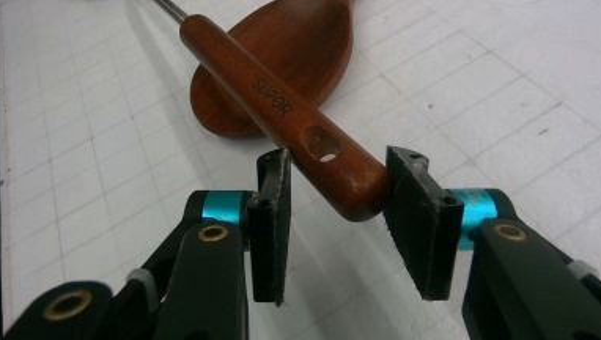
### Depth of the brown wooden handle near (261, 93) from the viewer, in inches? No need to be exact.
4 in

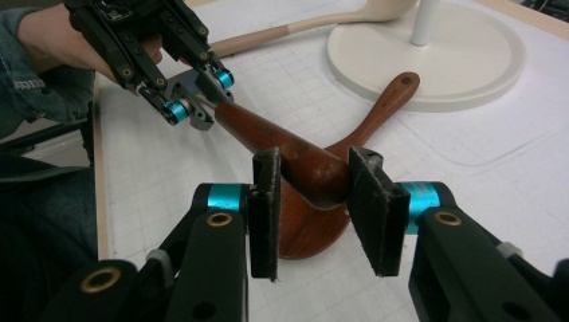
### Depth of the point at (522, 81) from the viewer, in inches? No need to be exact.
11 in

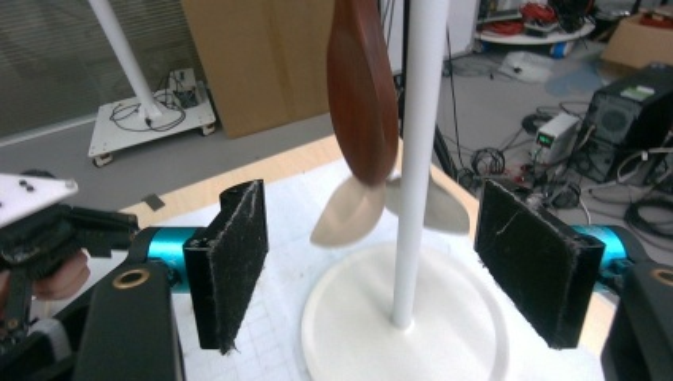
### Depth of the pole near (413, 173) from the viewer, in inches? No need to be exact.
9 in

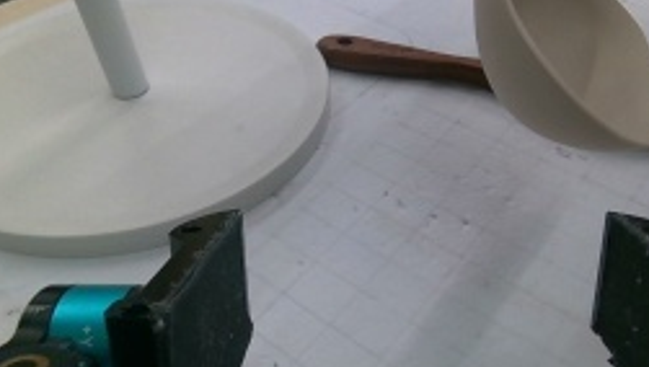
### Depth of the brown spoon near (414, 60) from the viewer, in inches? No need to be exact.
13 in

